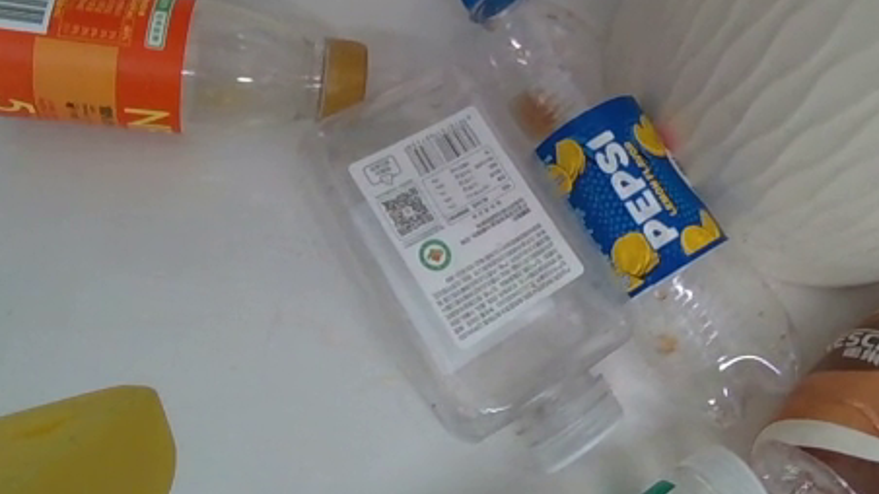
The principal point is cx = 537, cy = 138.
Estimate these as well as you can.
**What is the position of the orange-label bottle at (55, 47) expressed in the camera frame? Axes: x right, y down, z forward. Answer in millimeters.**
[-180, -34, 282]

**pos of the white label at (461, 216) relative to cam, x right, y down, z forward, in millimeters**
[-30, 31, 303]

